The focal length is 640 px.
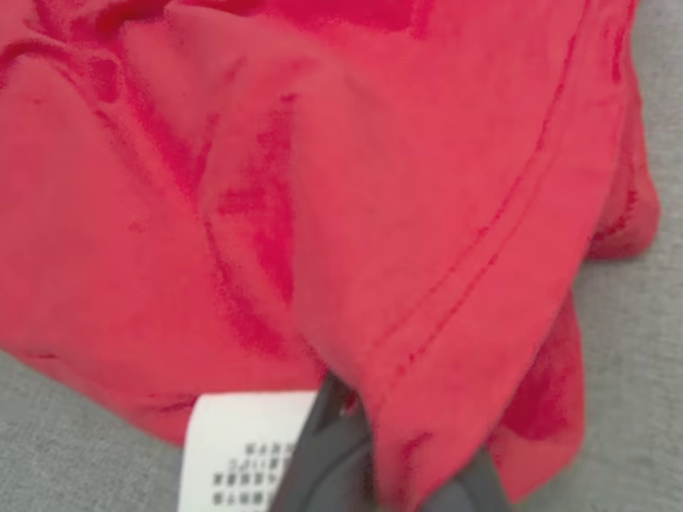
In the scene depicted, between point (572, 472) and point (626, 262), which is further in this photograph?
point (626, 262)

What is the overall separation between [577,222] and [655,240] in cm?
2.7

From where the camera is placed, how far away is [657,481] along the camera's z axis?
0.367ft

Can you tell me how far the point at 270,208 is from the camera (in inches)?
6.56

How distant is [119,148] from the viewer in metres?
0.204

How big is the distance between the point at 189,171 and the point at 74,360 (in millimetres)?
64

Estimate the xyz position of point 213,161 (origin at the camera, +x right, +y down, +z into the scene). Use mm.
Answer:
(-35, -26, 178)

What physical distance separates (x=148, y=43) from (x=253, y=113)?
0.075 metres

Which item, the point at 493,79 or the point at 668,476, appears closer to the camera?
the point at 668,476

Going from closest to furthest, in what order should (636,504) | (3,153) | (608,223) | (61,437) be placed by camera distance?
1. (636,504)
2. (608,223)
3. (61,437)
4. (3,153)

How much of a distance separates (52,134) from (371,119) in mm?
112

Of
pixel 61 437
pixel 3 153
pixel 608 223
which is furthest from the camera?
pixel 3 153

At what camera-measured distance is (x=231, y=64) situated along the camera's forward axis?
18.8 cm

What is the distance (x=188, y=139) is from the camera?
7.79 inches

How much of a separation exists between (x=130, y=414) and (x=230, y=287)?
39 millimetres

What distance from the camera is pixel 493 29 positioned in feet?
0.618

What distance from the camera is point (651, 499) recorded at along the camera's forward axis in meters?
0.110

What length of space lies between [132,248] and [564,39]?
132mm

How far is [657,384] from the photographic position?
12.2 centimetres

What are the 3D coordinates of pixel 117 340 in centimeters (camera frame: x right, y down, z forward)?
(-5.7, 2.1, 16.4)

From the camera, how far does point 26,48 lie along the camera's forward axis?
0.764ft

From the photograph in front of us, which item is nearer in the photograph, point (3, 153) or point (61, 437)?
point (61, 437)

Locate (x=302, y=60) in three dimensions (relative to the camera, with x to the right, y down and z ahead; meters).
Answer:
(-0.010, -0.053, 0.178)
